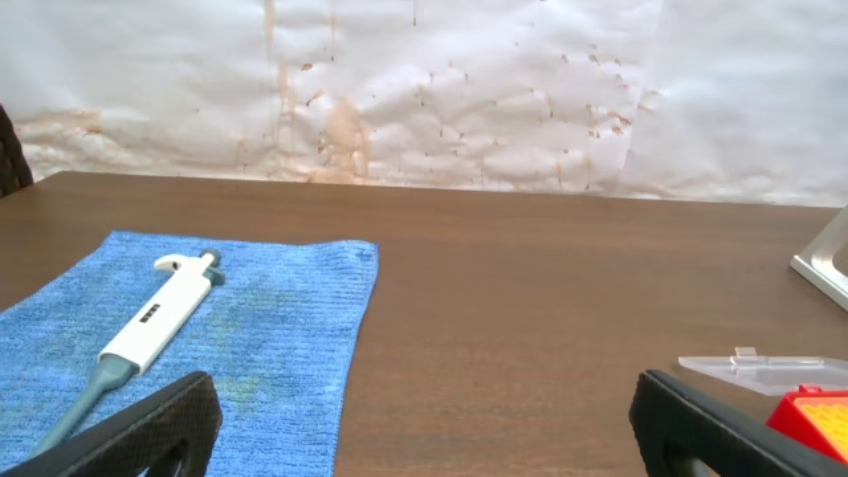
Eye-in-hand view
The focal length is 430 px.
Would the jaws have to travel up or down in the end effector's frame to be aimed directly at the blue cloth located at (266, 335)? down
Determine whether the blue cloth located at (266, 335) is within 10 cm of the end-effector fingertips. nope
